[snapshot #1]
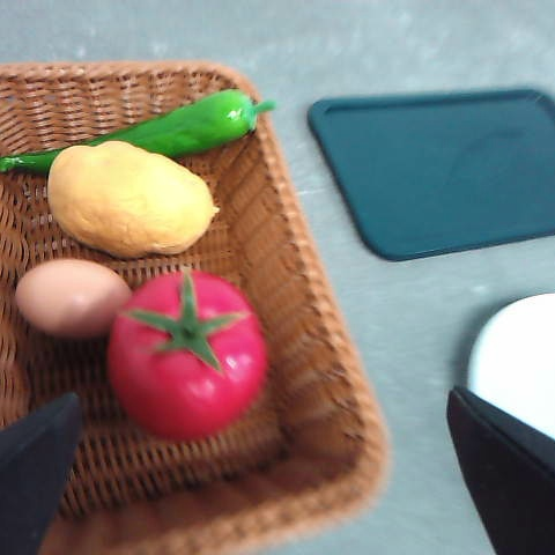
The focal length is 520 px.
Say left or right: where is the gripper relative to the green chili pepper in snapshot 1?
right
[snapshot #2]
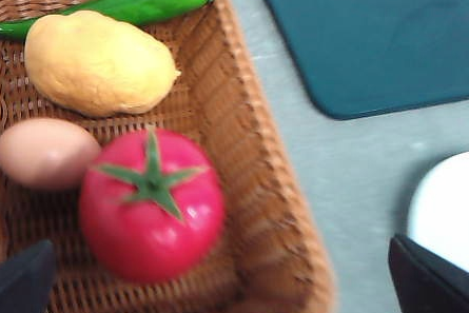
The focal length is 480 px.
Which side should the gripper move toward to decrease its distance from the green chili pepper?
left
